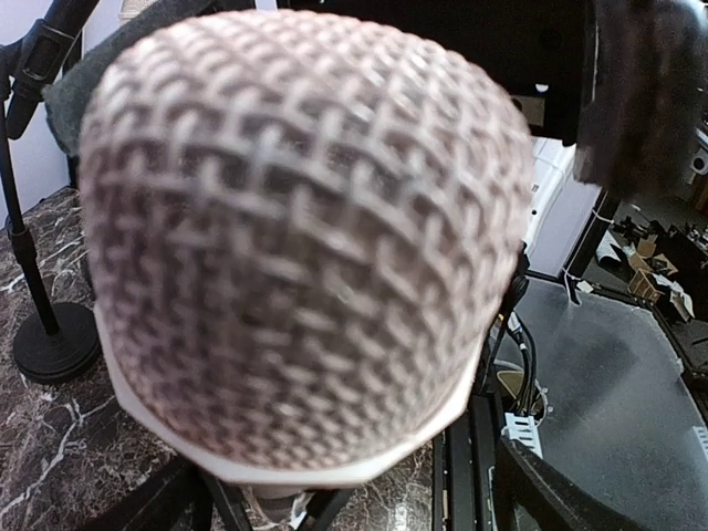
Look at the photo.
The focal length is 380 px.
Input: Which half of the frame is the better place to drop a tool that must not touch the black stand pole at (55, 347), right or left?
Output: Right.
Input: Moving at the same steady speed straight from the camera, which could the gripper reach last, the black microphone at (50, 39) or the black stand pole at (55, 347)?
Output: The black stand pole.
